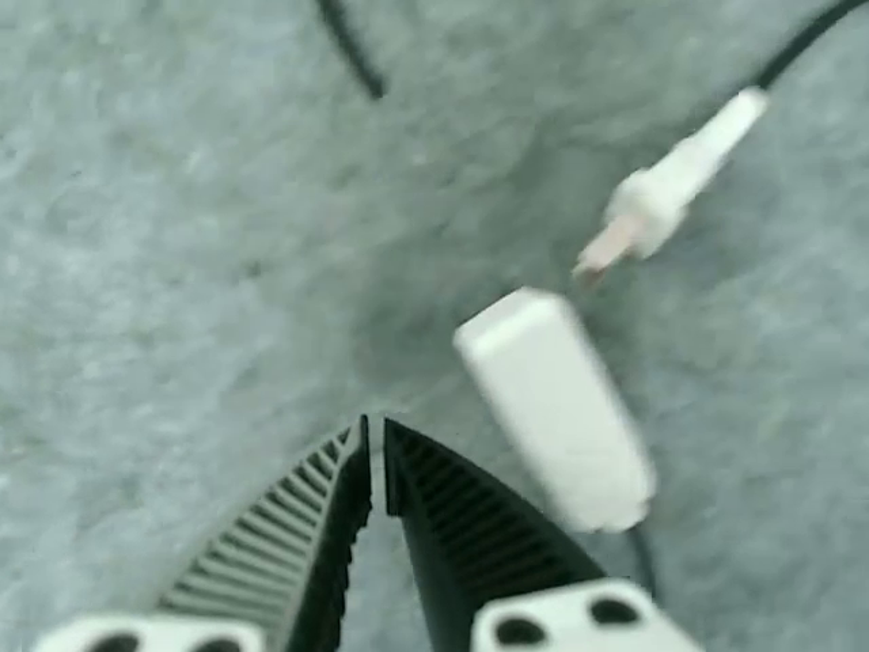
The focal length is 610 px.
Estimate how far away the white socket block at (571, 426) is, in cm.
13.4
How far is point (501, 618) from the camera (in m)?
0.071
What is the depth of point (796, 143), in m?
0.148
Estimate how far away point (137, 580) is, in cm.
15.2
